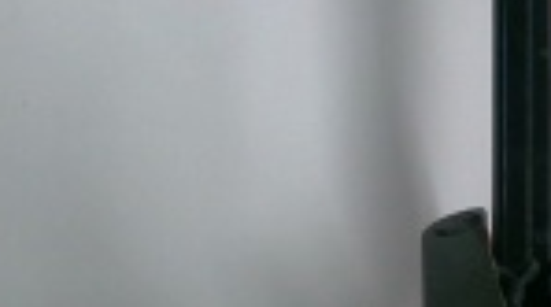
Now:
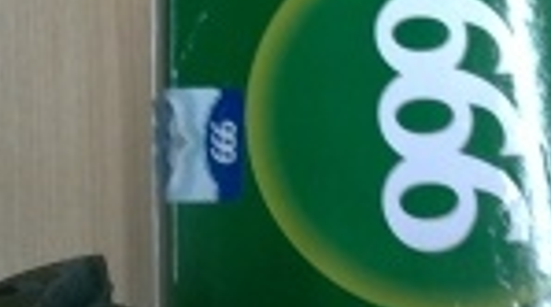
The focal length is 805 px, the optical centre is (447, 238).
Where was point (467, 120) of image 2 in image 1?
out of view
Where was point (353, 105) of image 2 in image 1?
out of view
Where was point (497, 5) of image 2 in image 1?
out of view
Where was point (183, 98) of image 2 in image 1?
out of view
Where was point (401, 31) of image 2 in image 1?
out of view
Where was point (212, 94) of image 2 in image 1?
out of view
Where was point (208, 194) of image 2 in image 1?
out of view
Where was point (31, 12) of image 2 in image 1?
out of view
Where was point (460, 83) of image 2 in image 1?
out of view
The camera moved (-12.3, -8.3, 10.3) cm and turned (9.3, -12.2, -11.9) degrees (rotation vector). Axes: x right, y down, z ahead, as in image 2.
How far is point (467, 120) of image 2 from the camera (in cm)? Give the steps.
In image 1: out of view, so can't triangulate
Estimated depth: about 10.8 cm
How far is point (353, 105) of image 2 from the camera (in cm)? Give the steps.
In image 1: out of view, so can't triangulate
Estimated depth: about 10.7 cm
